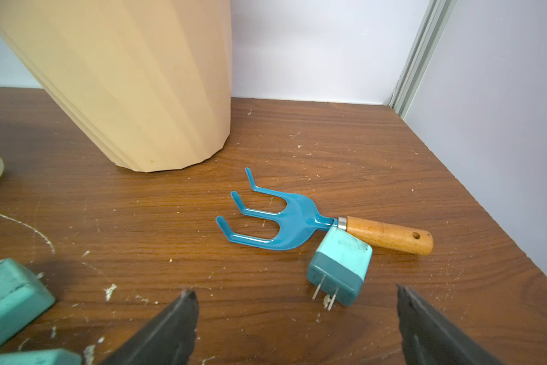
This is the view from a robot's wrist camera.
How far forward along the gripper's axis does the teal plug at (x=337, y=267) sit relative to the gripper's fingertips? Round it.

5 cm.

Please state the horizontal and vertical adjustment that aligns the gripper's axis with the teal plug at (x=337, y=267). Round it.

Right 3 cm, down 4 cm.

